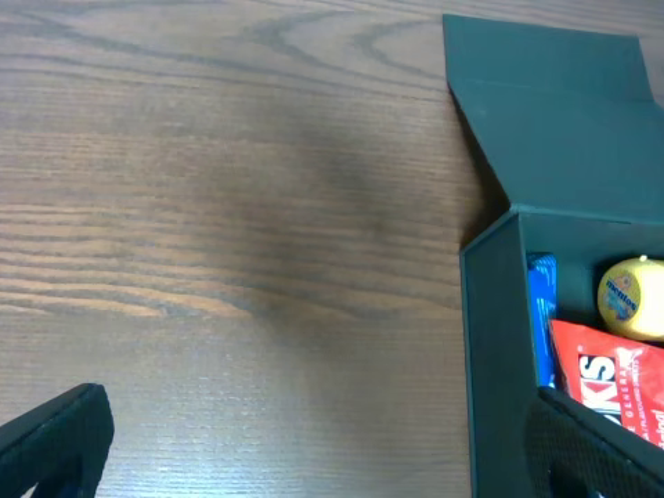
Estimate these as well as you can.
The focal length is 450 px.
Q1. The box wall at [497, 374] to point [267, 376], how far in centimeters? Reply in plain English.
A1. Estimated: 14.8 centimetres.

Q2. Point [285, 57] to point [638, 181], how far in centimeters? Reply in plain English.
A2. Estimated: 29.1 centimetres.

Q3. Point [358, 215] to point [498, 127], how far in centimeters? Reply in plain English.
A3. Estimated: 12.6 centimetres.

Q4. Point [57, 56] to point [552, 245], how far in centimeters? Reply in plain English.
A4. Estimated: 41.6 centimetres.

